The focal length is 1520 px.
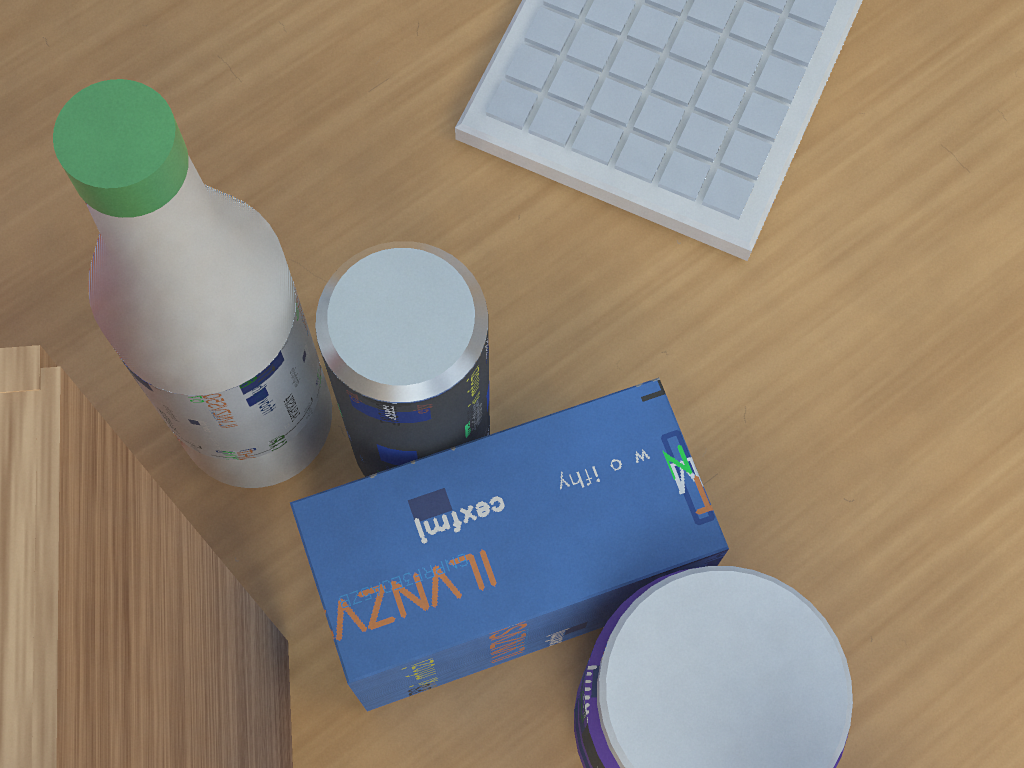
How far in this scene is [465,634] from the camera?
0.49 metres

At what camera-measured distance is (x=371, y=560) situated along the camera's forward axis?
0.50 meters

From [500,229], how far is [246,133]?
0.11 meters

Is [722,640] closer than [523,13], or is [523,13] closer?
[722,640]

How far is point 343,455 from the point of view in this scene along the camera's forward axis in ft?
1.93

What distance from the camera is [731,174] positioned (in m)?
0.61

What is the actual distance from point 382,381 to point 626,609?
0.11m

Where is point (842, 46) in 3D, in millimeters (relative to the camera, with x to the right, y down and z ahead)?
(140, -143, 645)

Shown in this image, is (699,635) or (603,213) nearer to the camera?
(699,635)

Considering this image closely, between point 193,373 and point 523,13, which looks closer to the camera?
point 193,373

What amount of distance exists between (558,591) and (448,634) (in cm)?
3.8

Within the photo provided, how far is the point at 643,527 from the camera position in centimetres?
50.0

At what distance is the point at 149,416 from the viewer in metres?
0.59

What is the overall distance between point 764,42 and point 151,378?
11.92 inches

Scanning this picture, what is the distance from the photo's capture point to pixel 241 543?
0.58 m

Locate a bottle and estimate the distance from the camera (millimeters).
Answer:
[193,292], 428 millimeters

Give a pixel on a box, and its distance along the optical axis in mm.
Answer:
(505, 542), 498 mm

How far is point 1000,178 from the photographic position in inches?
24.75

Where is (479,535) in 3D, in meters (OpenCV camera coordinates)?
(-0.011, 0.050, 0.499)
